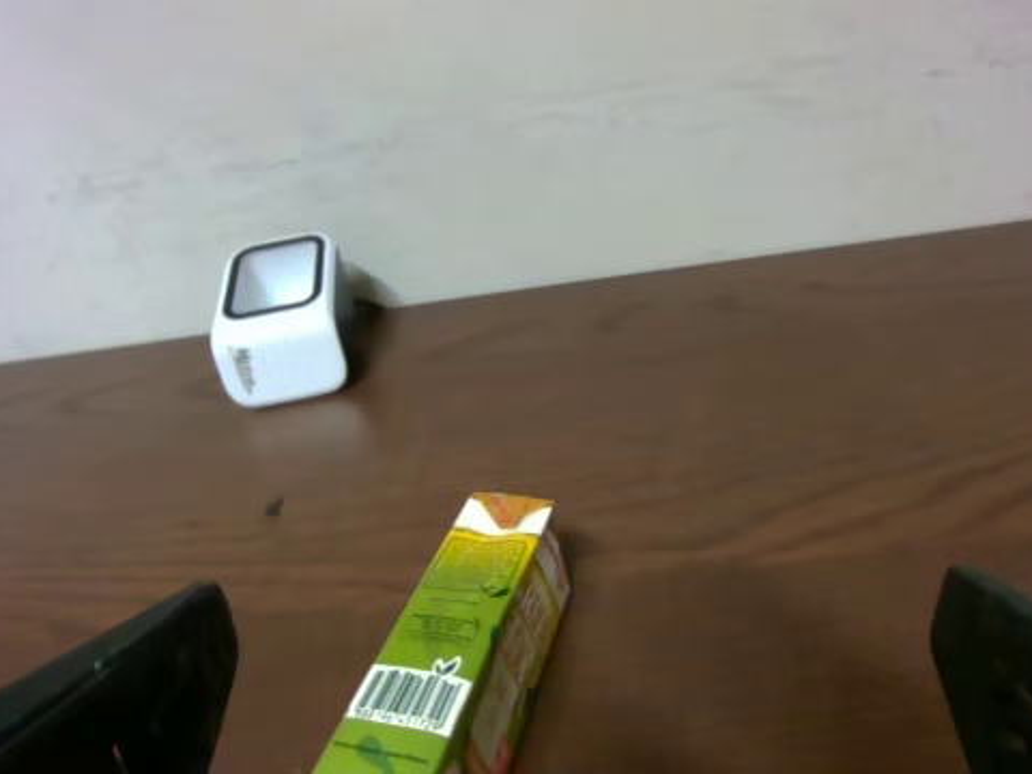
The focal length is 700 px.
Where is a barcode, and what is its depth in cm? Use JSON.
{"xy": [407, 697], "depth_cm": 21.8}
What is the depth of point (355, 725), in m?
0.213
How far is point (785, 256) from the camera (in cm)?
60.0
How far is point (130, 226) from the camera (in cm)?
59.6
